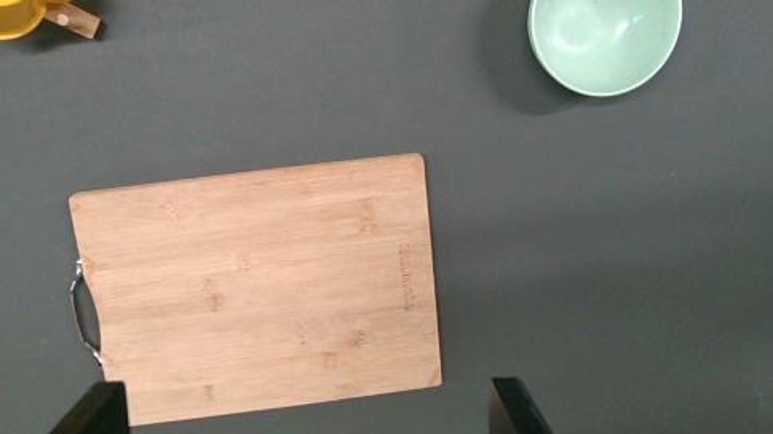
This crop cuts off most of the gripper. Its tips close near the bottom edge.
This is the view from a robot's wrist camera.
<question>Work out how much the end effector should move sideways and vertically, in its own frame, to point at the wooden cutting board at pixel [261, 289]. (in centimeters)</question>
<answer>You'd move 7.6 cm left and 7.6 cm down.</answer>
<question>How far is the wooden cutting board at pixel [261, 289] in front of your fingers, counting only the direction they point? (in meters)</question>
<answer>Approx. 0.428 m.</answer>
